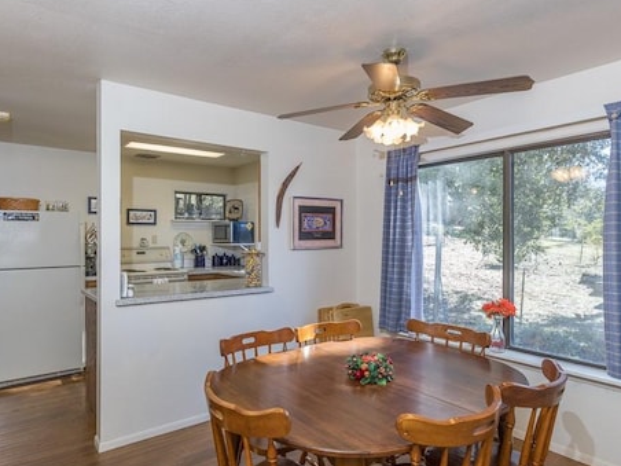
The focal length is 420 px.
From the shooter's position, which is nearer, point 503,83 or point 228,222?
point 503,83

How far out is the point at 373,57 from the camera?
8.10 ft

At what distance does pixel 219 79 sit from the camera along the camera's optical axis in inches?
107

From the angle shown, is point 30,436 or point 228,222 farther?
point 228,222

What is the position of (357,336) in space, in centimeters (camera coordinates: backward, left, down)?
(-287, -31, 70)

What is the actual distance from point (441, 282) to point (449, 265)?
0.17 metres

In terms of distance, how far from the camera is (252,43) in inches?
88.2

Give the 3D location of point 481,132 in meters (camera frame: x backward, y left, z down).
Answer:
(-3.36, -1.28, -0.76)

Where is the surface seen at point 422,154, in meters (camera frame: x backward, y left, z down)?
(-3.76, -0.95, -0.68)

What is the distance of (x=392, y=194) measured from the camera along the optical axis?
3.83 meters

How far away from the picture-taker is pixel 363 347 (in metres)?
2.55

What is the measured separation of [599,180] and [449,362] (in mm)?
1631

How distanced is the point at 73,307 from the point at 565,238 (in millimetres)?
4392

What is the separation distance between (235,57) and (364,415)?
6.57 feet

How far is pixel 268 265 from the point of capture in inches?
143

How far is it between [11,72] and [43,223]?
1.86 m

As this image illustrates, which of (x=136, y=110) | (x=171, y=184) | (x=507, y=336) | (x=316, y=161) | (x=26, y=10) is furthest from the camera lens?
(x=171, y=184)

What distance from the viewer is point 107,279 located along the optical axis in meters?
2.68

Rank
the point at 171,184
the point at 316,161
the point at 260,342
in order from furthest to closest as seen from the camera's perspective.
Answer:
the point at 171,184, the point at 316,161, the point at 260,342

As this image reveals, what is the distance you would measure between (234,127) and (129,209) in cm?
238

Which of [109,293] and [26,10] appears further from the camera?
[109,293]

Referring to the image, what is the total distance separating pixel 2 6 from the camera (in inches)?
68.4

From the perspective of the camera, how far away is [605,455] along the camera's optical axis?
2760 millimetres
